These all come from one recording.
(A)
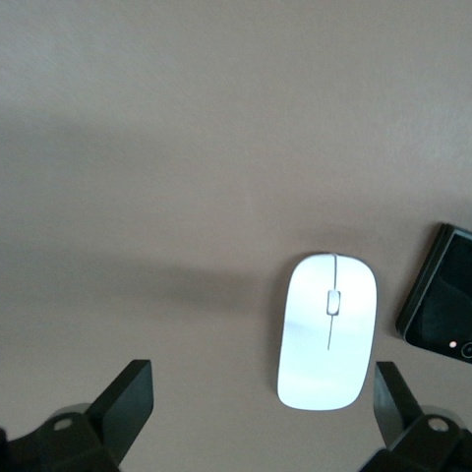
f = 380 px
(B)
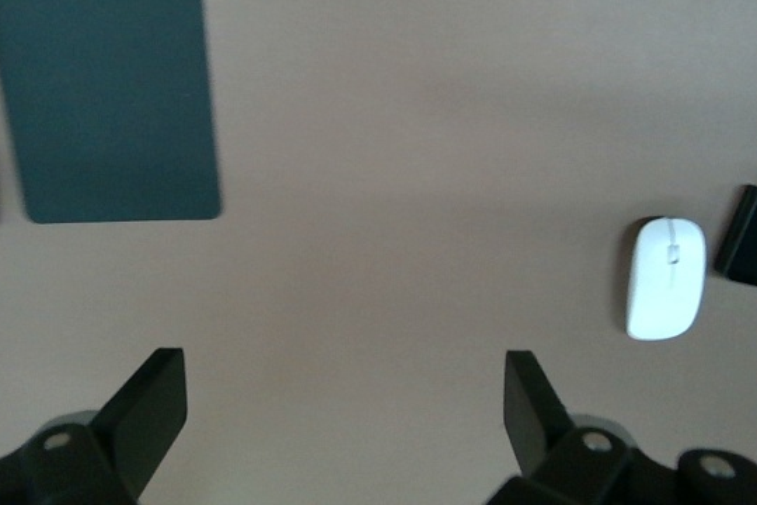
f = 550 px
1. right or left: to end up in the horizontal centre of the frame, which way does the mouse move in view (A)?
left
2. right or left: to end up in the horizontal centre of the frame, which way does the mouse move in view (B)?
left
